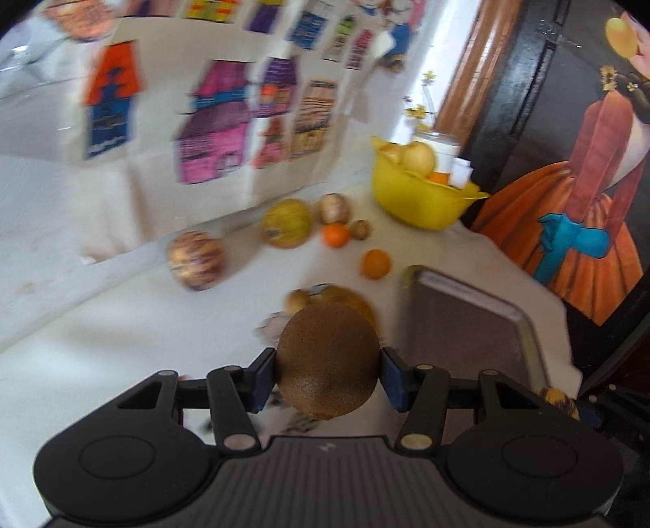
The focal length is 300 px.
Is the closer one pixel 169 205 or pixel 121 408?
pixel 121 408

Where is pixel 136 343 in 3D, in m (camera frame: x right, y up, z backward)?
(-0.145, -0.047, -0.193)

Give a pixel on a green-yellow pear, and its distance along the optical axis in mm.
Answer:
(287, 223), 305 mm

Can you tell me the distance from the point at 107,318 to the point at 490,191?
2.857 ft

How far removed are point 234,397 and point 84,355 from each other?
0.581ft

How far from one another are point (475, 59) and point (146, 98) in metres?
0.573

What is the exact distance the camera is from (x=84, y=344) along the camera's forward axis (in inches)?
6.73

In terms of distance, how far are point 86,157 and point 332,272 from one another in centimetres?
26.9

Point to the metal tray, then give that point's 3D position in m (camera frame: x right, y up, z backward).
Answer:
[467,325], at (0.170, -0.053, -0.334)

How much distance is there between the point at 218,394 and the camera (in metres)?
0.081

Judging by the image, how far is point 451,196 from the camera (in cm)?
41.5

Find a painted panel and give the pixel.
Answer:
(581, 195)

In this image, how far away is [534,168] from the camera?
2.061 feet

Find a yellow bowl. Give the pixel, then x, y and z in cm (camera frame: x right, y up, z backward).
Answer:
[423,203], at (14.8, 12.1, -43.8)

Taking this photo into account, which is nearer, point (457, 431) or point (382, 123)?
point (457, 431)

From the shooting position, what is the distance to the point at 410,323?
296 mm

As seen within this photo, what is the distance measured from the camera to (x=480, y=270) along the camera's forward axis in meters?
0.460

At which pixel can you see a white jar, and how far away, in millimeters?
[441, 146], 412 millimeters

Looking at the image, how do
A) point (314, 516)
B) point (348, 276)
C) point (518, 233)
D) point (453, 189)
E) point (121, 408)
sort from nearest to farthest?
point (314, 516) < point (121, 408) < point (348, 276) < point (453, 189) < point (518, 233)

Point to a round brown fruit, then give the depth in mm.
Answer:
(327, 362), 126 mm

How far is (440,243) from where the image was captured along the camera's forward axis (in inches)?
19.03

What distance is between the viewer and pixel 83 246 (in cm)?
15.8

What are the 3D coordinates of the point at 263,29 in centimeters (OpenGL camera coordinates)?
(-5.3, 21.2, -18.2)
